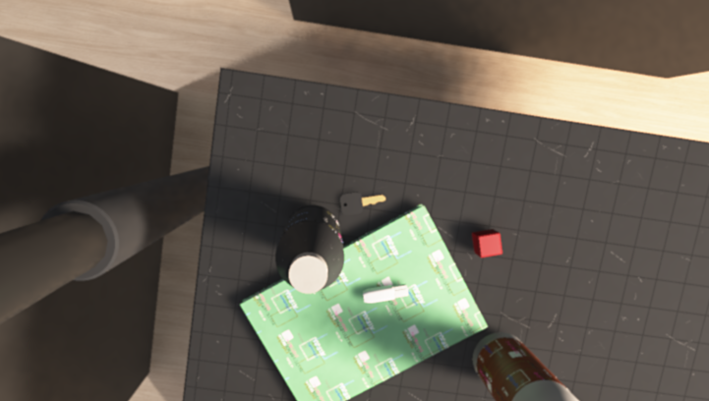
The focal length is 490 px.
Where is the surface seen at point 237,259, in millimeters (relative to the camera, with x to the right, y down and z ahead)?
(-134, 68, 556)

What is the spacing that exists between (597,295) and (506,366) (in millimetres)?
159

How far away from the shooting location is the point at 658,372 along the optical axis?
23.88 inches

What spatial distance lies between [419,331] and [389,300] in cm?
5.1

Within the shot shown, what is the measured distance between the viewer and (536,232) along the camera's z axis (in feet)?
1.885

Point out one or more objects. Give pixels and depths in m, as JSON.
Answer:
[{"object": "bottle", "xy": [311, 250], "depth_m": 0.402}, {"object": "plug", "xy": [384, 293], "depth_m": 0.544}, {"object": "key", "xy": [357, 202], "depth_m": 0.554}, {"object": "cube", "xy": [487, 243], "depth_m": 0.547}, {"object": "book", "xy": [356, 333], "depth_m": 0.561}]

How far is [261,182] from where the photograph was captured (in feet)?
1.795

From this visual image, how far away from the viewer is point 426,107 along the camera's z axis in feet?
1.799

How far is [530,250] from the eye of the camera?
22.71 inches

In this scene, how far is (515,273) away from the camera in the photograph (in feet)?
1.901

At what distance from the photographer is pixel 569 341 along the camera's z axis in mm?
594

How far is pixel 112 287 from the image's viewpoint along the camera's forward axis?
3.663 feet

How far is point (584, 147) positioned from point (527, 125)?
0.231 ft

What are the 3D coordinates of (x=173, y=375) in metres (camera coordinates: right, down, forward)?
(-0.571, 0.553, 1.521)

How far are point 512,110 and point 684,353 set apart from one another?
98.9 cm
